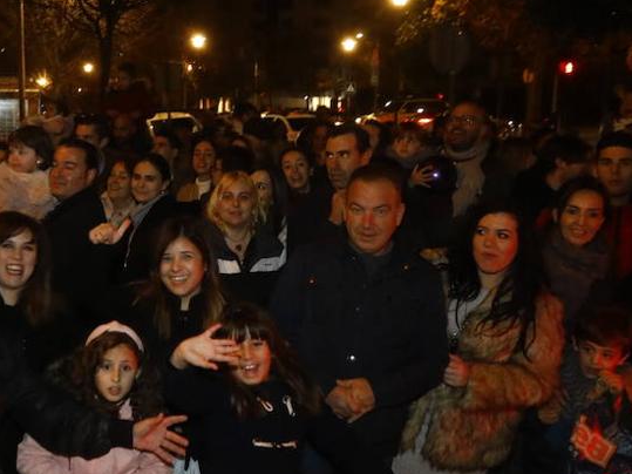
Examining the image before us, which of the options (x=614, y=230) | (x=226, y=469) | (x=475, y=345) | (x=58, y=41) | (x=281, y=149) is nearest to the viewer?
(x=226, y=469)

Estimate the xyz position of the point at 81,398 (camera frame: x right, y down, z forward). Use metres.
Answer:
(-0.96, 0.66, 3.06)

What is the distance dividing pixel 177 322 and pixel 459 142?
4.78 metres

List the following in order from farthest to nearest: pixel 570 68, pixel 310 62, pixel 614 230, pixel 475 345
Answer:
pixel 310 62, pixel 570 68, pixel 614 230, pixel 475 345

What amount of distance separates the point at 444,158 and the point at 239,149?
2.13 meters

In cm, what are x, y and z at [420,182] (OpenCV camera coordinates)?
(88, -50, 732)

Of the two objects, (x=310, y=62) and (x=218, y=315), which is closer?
(x=218, y=315)

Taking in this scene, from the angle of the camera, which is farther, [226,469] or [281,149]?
[281,149]

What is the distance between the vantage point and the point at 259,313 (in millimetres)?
3372

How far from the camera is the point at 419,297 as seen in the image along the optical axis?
4.06 m

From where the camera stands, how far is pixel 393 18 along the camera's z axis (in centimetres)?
3494

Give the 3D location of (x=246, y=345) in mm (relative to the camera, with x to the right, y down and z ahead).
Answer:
(-297, 449, 3243)

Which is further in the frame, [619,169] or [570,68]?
[570,68]

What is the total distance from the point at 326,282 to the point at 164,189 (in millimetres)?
2118

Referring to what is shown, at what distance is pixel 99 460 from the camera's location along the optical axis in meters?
3.11

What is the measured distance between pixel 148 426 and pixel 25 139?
126 inches

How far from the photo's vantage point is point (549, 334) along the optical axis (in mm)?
4301

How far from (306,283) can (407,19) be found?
20.3 metres

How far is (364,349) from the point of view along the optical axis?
3.99m

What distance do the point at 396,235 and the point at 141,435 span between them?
1.80m

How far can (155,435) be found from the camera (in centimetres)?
290

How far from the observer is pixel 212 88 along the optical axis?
4863 centimetres

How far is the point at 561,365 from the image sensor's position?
4.39 metres
